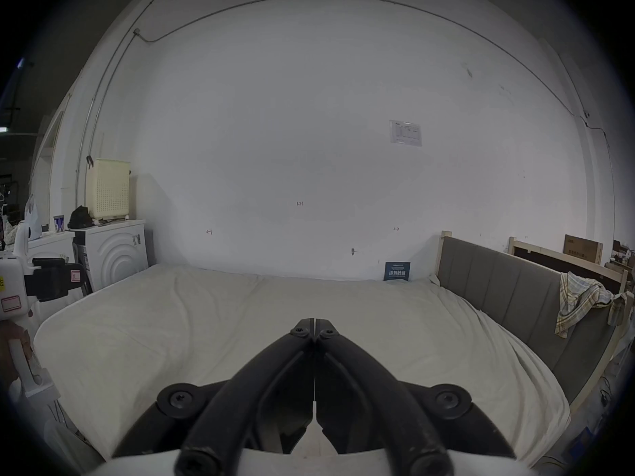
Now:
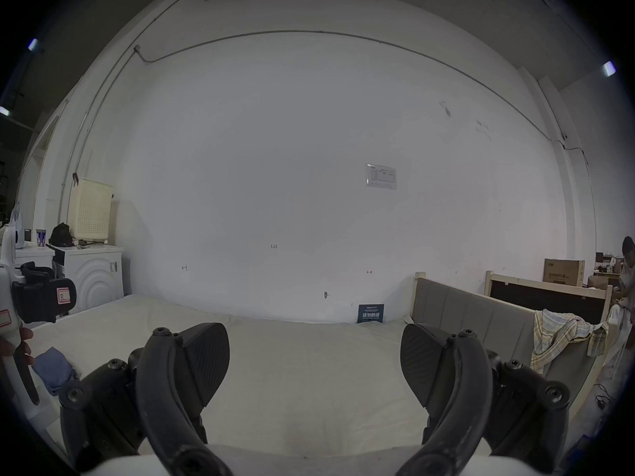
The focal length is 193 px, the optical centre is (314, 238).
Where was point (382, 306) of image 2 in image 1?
[408, 264]
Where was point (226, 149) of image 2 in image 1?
[245, 111]
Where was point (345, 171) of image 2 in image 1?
[369, 127]
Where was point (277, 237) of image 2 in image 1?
[302, 194]
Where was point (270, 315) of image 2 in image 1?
[297, 273]
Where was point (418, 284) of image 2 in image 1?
[444, 242]
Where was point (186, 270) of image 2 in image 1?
[211, 234]
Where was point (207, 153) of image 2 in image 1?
[225, 117]
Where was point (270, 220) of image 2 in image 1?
[295, 177]
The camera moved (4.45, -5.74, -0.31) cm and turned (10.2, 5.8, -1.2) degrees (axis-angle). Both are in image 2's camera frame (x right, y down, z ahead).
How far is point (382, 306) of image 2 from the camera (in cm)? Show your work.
Match in image 1: (408, 264)
Lens distortion: too large to triangulate
Depth ≈ 119.0 cm
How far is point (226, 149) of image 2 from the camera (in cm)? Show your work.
Match in image 1: (245, 111)
Lens distortion: too large to triangulate
Depth ≈ 116.9 cm
